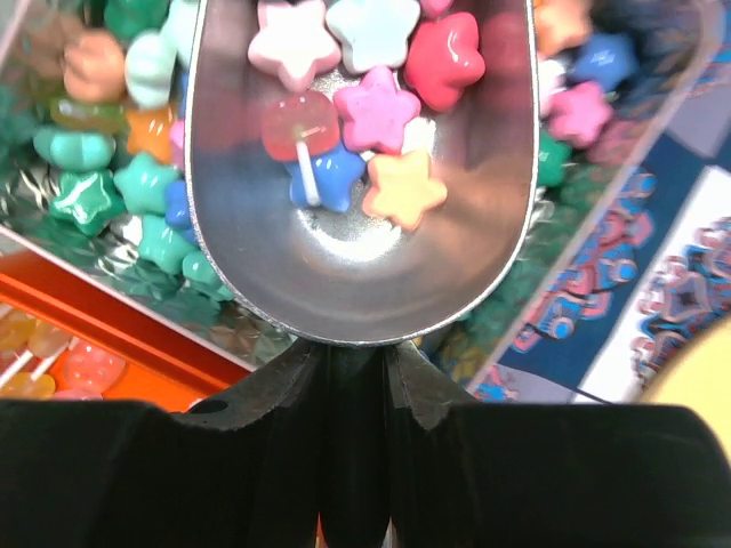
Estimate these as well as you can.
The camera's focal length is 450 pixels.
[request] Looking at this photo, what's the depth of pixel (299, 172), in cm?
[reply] 12.3 centimetres
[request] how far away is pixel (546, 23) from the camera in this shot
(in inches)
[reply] 6.4 inches
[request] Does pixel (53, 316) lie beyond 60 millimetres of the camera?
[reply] yes
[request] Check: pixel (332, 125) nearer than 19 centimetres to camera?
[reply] yes
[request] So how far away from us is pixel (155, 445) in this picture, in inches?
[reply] 1.3 inches
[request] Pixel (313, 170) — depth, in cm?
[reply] 12.4 centimetres
